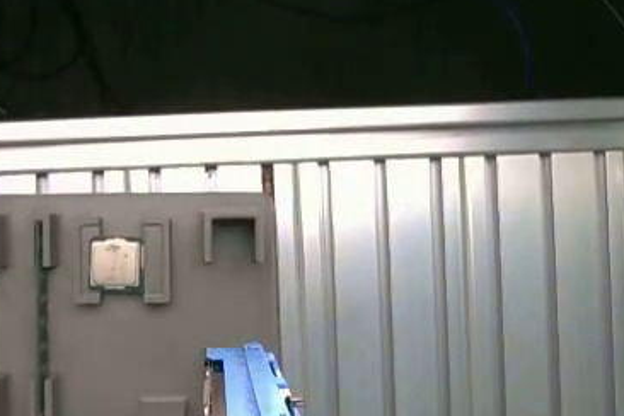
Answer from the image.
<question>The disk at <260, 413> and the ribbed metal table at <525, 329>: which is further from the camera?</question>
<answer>The ribbed metal table</answer>
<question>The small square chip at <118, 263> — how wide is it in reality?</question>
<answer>3.5 cm</answer>
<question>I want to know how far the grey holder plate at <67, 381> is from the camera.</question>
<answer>46.6 cm</answer>
